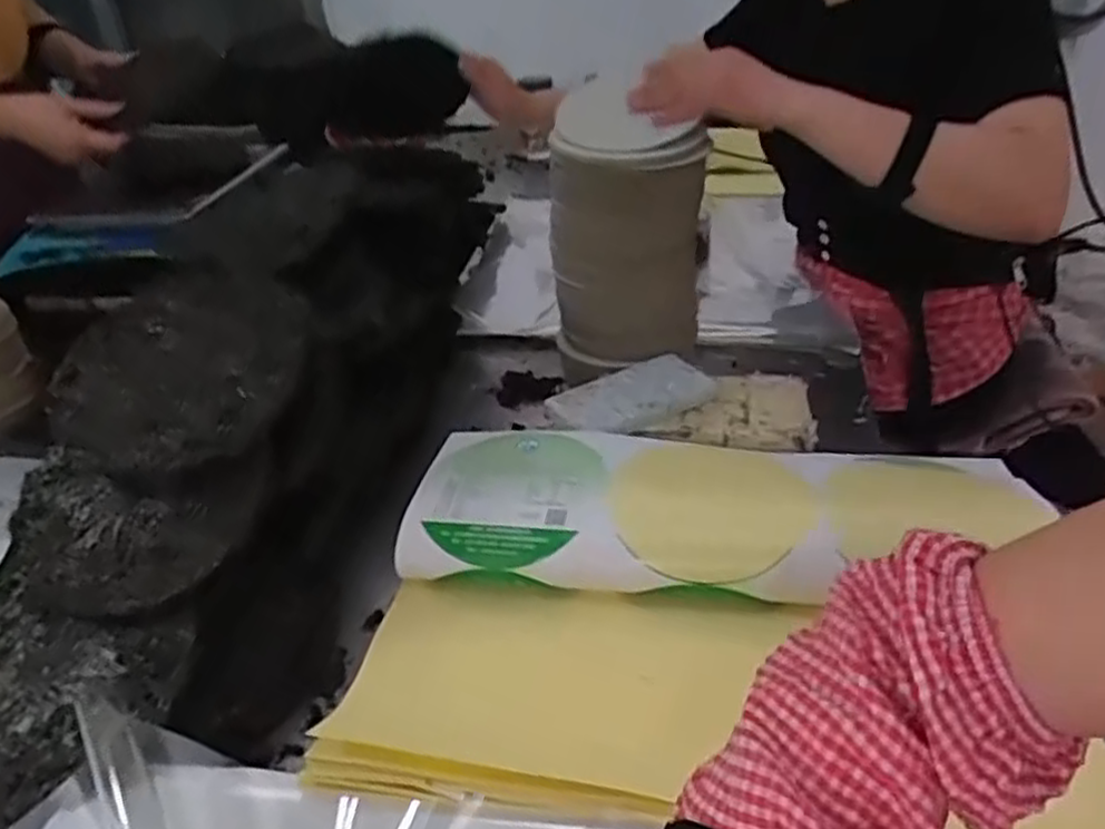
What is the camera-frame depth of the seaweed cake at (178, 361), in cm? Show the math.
Edge pixels: (55, 374), (299, 374)
Physical size parallel to the image plane ≈ 19.2 cm
Apparent size = 299 − 55 = 244 px
Focal length ≈ 810 px
Depth = focal length × physical size ÷ apparent size = 810 × 19.2 ÷ 244 = 63.7 cm
